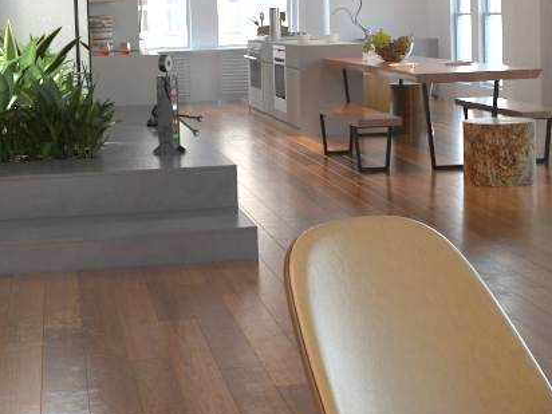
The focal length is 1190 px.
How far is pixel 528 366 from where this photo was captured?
2.41 meters

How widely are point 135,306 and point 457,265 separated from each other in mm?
2524

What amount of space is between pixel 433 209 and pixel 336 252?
453 centimetres

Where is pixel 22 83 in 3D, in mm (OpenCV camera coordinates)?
(-1636, -792, 7566)

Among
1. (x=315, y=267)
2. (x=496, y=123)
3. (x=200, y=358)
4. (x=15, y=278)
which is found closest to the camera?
(x=315, y=267)

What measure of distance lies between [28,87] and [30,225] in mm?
1893

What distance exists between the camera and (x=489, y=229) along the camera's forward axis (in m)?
6.19

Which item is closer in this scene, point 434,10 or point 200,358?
point 200,358

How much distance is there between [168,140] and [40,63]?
72.6 inches

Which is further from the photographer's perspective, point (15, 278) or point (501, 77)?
point (501, 77)

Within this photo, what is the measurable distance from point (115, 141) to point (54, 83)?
34.9 inches

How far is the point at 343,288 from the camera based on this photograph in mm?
2329

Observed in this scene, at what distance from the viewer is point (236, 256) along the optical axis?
5.62 meters

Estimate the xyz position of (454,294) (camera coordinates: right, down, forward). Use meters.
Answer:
(0.36, 0.17, 2.44)

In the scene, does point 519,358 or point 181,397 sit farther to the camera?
point 181,397

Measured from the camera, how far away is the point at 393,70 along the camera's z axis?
8.60 meters

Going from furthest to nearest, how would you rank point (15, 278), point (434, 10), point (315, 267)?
point (434, 10)
point (15, 278)
point (315, 267)

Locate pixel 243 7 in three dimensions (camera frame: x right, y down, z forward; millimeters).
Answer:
(-433, -2637, 15545)

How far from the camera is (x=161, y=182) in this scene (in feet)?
20.0

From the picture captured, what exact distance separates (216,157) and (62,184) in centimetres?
91

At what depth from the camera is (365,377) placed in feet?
7.42

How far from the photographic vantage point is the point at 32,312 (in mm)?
4733

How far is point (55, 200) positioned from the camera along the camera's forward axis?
6014mm
